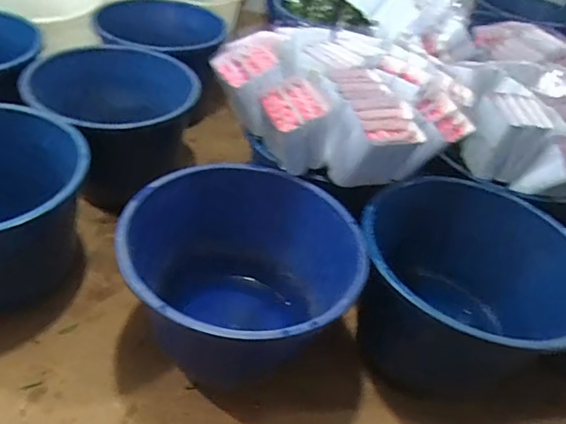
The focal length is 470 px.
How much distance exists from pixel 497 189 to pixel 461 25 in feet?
2.315

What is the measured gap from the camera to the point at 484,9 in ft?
8.030

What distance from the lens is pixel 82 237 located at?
5.435 feet

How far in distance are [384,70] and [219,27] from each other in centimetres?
119.8

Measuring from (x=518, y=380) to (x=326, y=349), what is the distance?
0.574 metres

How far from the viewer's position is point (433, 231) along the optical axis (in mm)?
1535

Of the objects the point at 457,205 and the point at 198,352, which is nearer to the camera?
the point at 198,352

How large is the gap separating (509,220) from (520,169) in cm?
15.5

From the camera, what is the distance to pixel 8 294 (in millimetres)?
1433

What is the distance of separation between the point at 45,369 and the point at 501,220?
1449mm

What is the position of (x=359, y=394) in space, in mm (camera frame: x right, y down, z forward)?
(239, 576, 1442)

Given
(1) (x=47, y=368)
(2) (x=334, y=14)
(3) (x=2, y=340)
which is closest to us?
(1) (x=47, y=368)

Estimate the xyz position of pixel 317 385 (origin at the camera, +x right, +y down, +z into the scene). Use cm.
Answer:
(10.7, 54.6, 143.0)

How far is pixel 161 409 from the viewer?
1274mm

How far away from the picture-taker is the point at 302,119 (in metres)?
1.342

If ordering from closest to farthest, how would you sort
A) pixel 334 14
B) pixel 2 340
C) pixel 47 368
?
1. pixel 47 368
2. pixel 2 340
3. pixel 334 14

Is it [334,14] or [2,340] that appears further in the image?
[334,14]

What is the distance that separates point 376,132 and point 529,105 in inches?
19.01

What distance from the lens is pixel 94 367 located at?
1290 millimetres

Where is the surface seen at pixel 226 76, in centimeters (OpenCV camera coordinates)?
(-17.7, -39.9, 144.4)

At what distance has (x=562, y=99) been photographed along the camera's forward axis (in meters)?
1.620

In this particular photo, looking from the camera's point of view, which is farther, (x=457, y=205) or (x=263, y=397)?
(x=457, y=205)

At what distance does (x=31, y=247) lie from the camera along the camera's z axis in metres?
1.507
